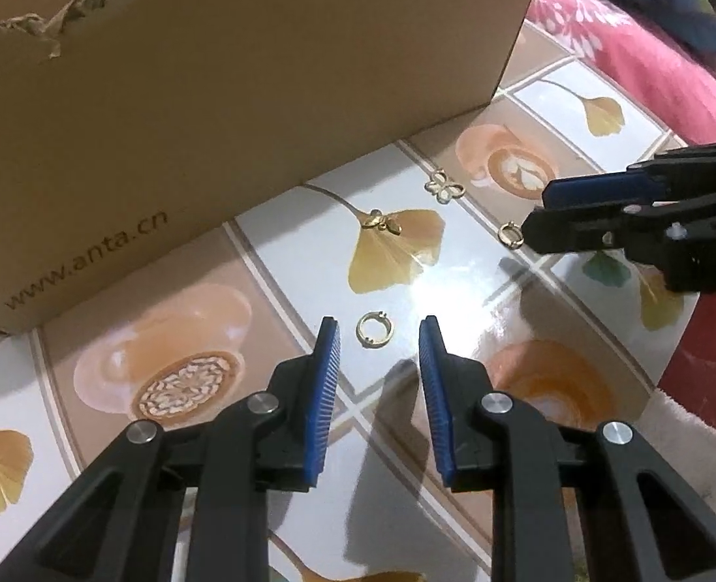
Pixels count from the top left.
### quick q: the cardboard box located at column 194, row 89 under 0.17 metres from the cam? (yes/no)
yes

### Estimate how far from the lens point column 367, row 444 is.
12.0 centimetres

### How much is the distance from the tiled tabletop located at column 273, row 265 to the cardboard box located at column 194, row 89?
7.2 centimetres

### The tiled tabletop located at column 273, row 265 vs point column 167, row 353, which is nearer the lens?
point column 167, row 353

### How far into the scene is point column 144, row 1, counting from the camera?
6.4 centimetres

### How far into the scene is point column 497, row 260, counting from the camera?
15.9 centimetres

